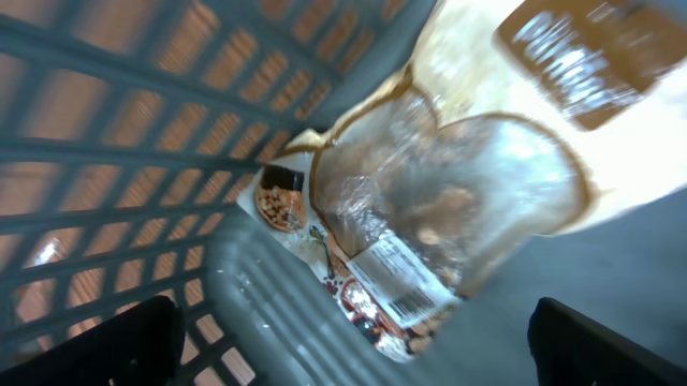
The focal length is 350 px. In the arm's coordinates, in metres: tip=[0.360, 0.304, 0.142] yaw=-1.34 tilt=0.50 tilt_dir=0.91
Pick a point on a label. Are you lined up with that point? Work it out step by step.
Label: at (411, 295)
Spot straight below the gripper: (400, 246)
Offset right in the image ≈ 0.007 m
Offset up in the image ≈ -0.026 m
Image right, in the arm's axes = (cos(yaw), sin(yaw)) = (cos(-1.34), sin(-1.34)) = (0.229, -0.973)
Image up, in the arm's axes = (-sin(yaw), cos(yaw)) = (0.973, 0.229)
Move = offset right × image right + offset up × image up = 0.007 × (0.229, -0.973) + (-0.026) × (0.973, 0.229) = (-0.024, -0.013) m
Target = tip + move = (0.360, 0.304) + (-0.024, -0.013) = (0.336, 0.291) m
Distance to move = √((-0.024)² + (-0.013)²) = 0.027 m
Lined up (within 0.02 m)? 0.027 ≥ 0.02, so no
